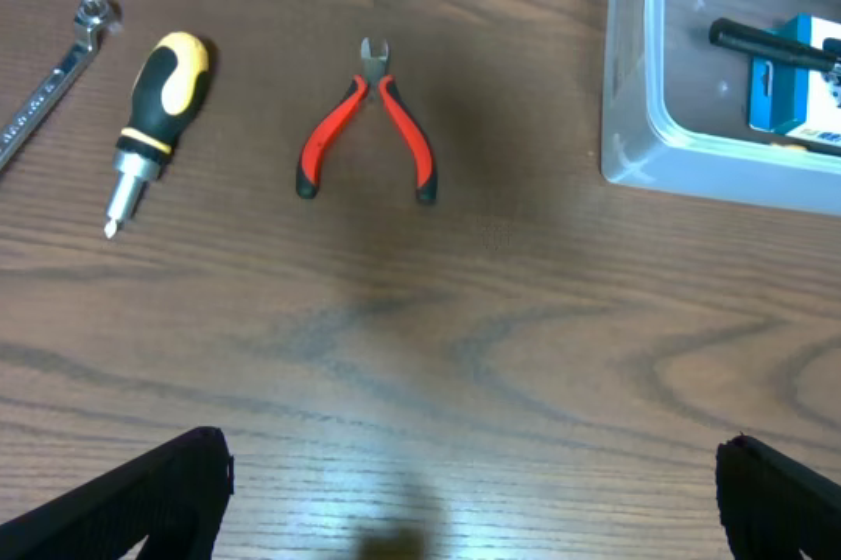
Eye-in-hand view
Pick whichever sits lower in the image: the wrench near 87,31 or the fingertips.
the fingertips

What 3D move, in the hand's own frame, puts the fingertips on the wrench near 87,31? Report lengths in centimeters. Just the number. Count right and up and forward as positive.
[-22.4, +7.4, +25.0]

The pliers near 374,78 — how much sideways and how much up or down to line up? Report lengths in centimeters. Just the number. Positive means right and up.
[-6.4, +4.7]

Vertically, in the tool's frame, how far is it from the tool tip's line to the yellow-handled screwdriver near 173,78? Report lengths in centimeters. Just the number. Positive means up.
+5.1

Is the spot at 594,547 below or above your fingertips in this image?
below

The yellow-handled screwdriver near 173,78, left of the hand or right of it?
left

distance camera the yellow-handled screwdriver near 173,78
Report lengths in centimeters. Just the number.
27.1

